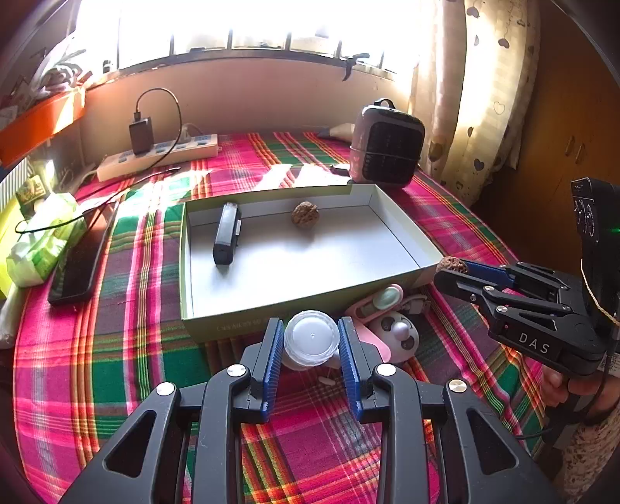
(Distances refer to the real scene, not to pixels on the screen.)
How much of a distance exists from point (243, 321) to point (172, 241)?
0.455ft

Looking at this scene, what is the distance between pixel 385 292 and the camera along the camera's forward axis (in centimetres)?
18.0

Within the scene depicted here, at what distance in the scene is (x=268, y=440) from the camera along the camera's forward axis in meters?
0.12

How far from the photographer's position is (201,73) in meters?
0.37

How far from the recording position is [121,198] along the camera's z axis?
0.27 meters

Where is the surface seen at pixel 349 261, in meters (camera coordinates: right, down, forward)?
(0.041, -0.002, 0.241)

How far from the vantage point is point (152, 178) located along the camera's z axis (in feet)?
1.04

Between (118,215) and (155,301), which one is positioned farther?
(118,215)

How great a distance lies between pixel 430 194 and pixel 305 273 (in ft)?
1.09

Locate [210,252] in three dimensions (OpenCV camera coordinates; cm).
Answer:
(-9.7, -1.0, 22.1)

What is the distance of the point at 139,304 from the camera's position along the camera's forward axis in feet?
0.56

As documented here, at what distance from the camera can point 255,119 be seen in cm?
49.8

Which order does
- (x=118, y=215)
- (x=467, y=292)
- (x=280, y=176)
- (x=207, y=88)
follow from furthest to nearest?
(x=207, y=88)
(x=280, y=176)
(x=118, y=215)
(x=467, y=292)

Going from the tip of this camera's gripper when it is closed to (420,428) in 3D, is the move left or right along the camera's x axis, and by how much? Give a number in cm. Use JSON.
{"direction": "right", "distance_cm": 3.1}

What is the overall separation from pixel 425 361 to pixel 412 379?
0.13 meters

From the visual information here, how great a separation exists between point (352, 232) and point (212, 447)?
0.26 m

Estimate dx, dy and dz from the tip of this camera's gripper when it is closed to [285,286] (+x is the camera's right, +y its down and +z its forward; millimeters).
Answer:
(-22, -15, 78)

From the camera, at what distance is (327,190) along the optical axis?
28.0cm

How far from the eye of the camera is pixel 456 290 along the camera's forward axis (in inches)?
5.80

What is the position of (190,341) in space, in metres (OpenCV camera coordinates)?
(-0.092, 0.060, 0.160)

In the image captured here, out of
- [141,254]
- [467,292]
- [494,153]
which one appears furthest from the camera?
[494,153]

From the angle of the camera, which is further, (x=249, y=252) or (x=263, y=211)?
(x=263, y=211)

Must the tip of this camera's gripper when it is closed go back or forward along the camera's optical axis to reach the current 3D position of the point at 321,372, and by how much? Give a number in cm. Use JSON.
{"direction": "forward", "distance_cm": 3.1}

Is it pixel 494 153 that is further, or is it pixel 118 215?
pixel 494 153

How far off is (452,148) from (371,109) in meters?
0.64

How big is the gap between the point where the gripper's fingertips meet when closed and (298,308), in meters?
0.04
